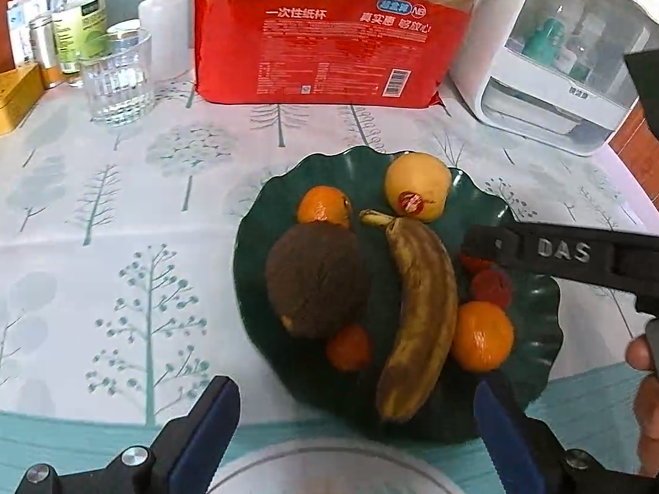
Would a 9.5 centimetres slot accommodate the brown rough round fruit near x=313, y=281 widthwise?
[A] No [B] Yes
[B]
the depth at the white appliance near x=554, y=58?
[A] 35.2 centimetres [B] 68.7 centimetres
[A]
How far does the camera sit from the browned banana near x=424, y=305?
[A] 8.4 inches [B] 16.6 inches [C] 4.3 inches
[A]
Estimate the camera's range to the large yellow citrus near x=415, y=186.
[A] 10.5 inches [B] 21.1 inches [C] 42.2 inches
[A]
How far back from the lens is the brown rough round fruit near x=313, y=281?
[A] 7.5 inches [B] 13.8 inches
[A]
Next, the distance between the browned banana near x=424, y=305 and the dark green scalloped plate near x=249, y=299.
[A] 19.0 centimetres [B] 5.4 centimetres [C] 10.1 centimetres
[C]
